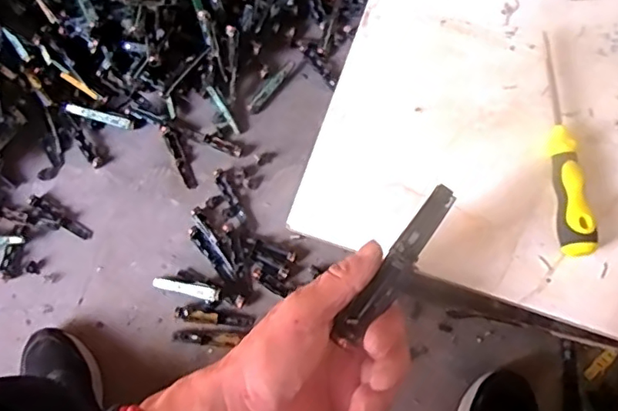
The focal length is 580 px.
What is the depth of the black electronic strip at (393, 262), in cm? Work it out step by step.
Edges: (453, 194), (337, 344)
Real span across the view ≈ 10.6 cm
Apparent span = √((453 - 337)² + (344 - 194)²) = 190 px
Distance from the camera = focal length × real span / apparent span = 580 × 10.6 / 190 = 32.4 cm
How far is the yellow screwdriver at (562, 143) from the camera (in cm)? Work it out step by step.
Edges: (543, 33), (593, 251)
Real span across the view ≈ 14.9 cm
Apparent span = √((593 - 543)² + (251 - 33)²) = 224 px
Distance from the camera = focal length × real span / apparent span = 580 × 14.9 / 224 = 38.6 cm
